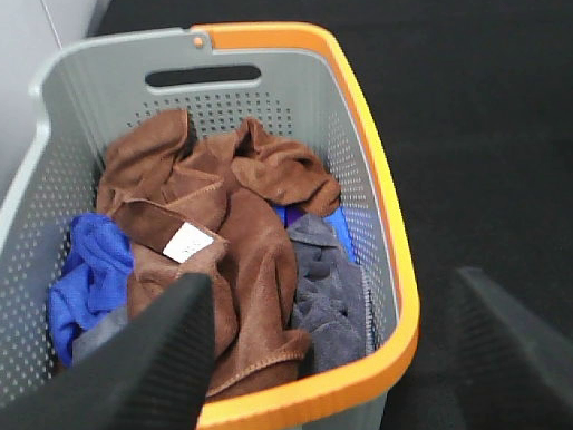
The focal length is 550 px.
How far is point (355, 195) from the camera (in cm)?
46.7
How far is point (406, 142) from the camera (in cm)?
68.5
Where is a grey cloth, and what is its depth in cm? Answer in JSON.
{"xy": [337, 331], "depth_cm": 38.3}
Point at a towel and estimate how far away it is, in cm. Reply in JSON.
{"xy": [231, 225], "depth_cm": 48.2}
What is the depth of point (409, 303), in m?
0.294
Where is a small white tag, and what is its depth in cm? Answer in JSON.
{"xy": [187, 245], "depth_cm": 41.4}
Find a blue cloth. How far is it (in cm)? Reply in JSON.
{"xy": [90, 263], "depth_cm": 45.3}
